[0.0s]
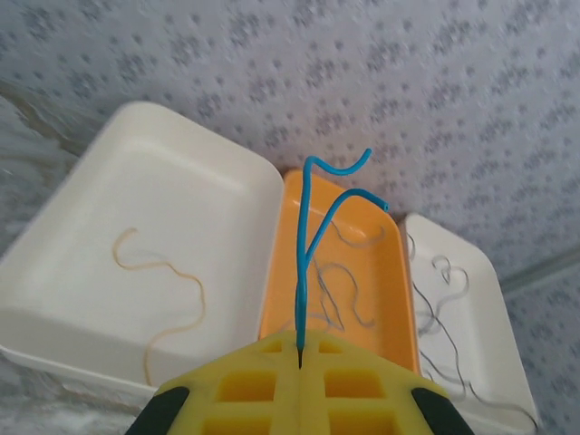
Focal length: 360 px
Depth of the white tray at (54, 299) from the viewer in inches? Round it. roughly 15 inches
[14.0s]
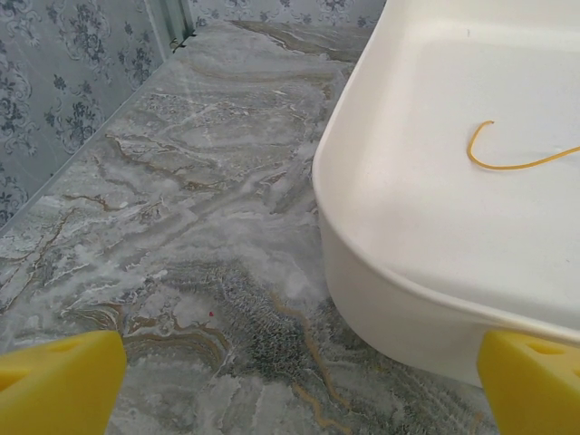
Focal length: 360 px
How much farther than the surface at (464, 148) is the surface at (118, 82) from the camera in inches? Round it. roughly 5 inches
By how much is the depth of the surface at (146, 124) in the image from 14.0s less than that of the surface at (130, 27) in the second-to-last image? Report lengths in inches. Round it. 7 inches
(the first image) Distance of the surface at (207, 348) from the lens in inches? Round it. roughly 17 inches
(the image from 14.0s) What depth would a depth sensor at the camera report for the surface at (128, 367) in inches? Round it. roughly 6 inches
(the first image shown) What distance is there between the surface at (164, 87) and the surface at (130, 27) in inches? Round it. roughly 3 inches
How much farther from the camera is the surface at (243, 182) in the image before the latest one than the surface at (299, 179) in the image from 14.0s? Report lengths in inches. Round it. 14 inches
